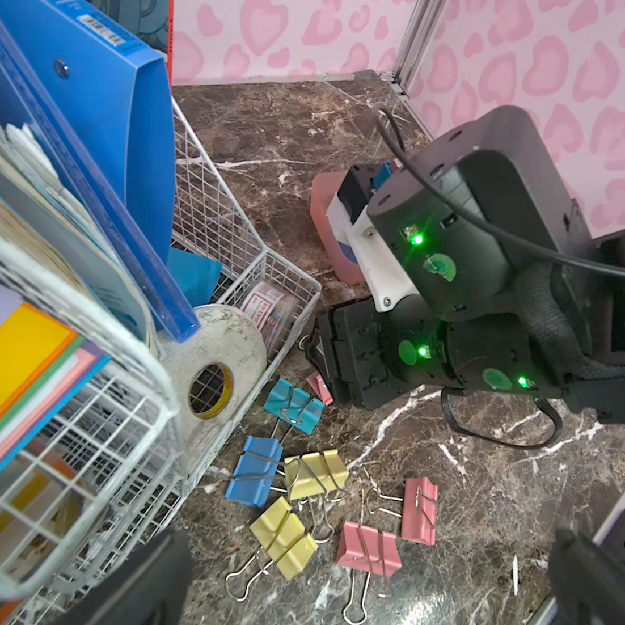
(1) In image coordinates where y increases downward, which object has the smaller y value: the pink clip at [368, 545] or the tape roll?
Solution: the tape roll
(2) Suppose the tape roll got nudged directly toward the pink clip. Would it move to the left or right in the image?
Solution: right
(3) To shift a digital zoom from framing the tape roll to framing the pink clip, which horizontal direction must the view pan in the image, left or right?
Solution: right
